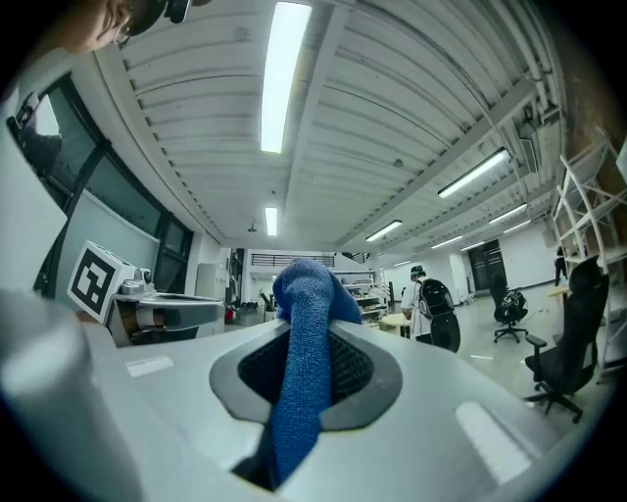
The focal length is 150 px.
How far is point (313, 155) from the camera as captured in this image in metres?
1.662

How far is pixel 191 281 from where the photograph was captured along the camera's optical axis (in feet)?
8.279

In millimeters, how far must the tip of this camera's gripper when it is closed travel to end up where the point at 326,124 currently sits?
1747

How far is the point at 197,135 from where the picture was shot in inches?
45.75

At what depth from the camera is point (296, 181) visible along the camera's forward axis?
1859mm

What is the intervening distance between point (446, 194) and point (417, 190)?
0.450 meters

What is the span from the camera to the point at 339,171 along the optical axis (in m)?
1.923

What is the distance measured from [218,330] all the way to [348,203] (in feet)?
12.801

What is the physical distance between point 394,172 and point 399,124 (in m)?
0.789

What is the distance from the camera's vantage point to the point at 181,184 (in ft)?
5.892

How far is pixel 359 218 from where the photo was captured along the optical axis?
3.281 m

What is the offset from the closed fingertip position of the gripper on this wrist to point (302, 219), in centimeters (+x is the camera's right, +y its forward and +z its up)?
(-23.1, 313.9, 65.1)

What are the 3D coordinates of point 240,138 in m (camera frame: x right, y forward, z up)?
(-0.807, 1.333, 1.196)

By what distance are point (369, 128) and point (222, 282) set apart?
4.038 m

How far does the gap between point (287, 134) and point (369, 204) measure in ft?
6.513

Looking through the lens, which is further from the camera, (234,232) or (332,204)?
(234,232)

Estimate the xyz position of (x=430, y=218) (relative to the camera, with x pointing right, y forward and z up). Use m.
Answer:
(3.069, 3.211, 0.723)

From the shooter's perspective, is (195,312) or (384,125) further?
(384,125)

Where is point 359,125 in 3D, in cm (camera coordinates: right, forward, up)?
(48.8, 126.5, 126.6)

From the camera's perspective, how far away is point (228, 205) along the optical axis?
2.552 meters

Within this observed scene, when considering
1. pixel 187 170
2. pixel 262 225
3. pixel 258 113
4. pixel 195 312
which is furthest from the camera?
pixel 262 225

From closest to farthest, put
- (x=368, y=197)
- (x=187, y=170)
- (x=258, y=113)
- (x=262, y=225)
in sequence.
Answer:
(x=258, y=113), (x=187, y=170), (x=368, y=197), (x=262, y=225)

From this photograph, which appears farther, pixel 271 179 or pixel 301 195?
pixel 301 195

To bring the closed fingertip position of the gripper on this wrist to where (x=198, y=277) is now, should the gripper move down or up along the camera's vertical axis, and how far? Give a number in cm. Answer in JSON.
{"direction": "down", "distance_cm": 61.7}

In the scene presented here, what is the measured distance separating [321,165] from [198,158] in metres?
1.644

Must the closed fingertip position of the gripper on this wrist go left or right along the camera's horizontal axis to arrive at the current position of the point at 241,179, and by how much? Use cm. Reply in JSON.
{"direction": "left", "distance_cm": 105.7}

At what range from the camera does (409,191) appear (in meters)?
2.111
